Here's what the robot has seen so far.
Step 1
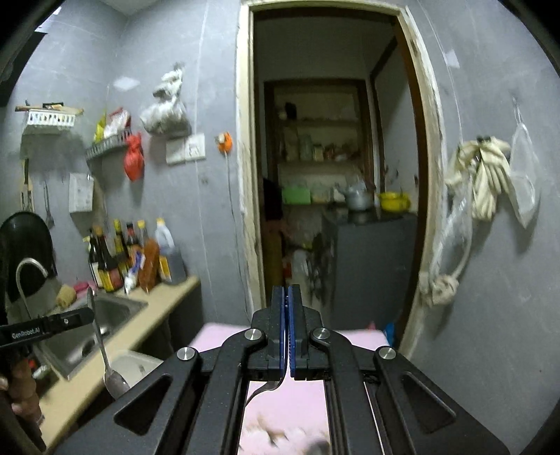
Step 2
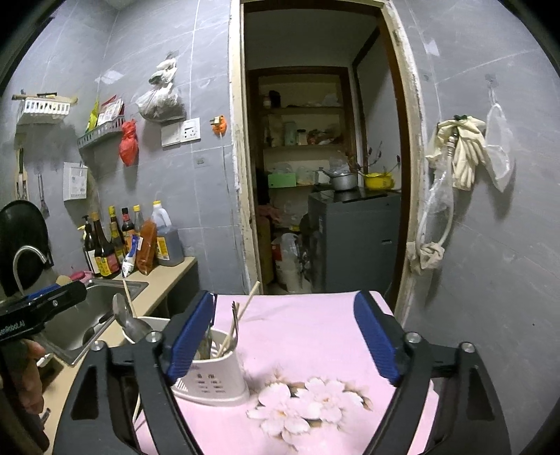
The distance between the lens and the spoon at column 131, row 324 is 8.9 inches.
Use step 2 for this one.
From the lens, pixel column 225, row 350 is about 9.5 inches away.
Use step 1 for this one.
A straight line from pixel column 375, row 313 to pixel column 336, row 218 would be 25.3 inches long.
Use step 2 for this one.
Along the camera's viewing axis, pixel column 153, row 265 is 30.1 inches out.
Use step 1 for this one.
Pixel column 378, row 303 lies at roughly 46.1 inches from the camera.
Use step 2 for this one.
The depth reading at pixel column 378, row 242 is 47.4 inches.
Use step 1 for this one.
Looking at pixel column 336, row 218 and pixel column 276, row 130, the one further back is pixel column 276, row 130.
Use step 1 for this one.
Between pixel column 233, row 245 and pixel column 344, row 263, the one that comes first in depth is pixel column 233, row 245.
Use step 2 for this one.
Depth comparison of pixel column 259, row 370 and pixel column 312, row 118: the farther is pixel column 312, row 118.
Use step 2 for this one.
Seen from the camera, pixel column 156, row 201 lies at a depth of 28.0 inches.
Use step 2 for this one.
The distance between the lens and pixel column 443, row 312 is 27.8 inches.
